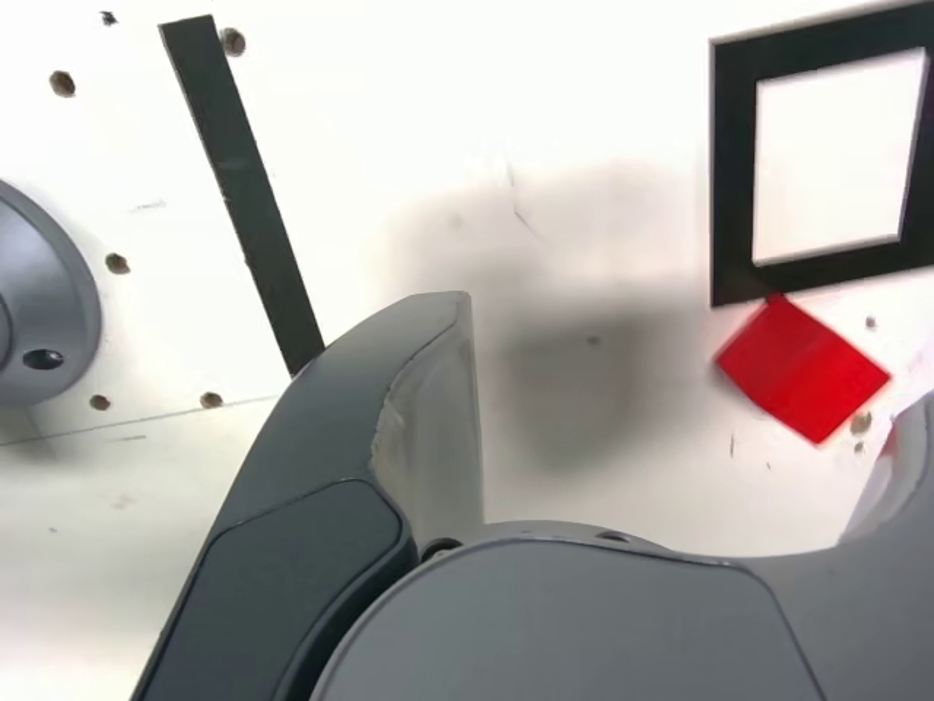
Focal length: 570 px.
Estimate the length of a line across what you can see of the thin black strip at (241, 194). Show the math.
True span ≈ 1.9 cm
Opposite edges: (224, 201), (268, 185)
Apparent span = sqrt((268 - 224)^2 + (201 - 185)^2) = 47 px
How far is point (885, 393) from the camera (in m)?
0.273
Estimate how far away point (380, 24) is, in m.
0.198
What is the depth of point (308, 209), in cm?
22.5
